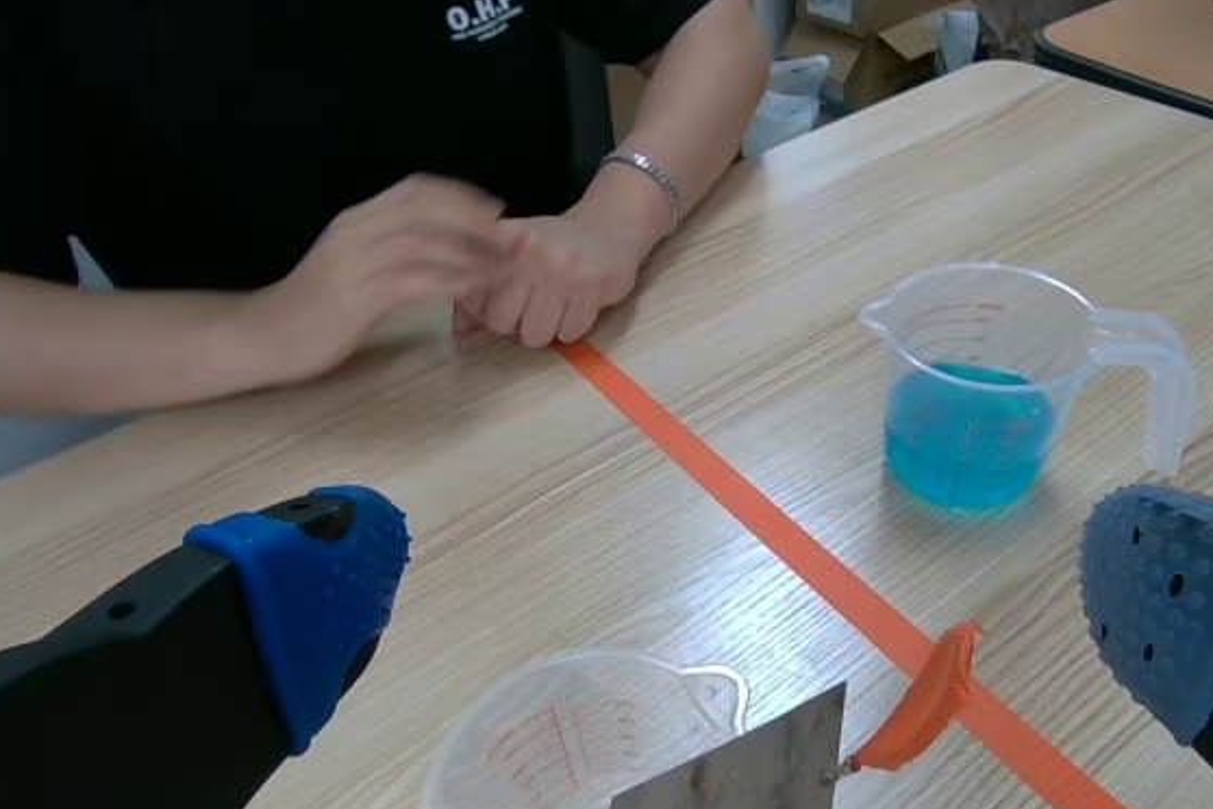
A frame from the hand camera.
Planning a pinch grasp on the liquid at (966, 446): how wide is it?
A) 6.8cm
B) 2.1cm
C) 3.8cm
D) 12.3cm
A
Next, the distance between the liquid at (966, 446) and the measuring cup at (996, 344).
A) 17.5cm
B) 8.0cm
B
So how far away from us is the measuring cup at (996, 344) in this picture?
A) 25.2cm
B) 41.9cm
B
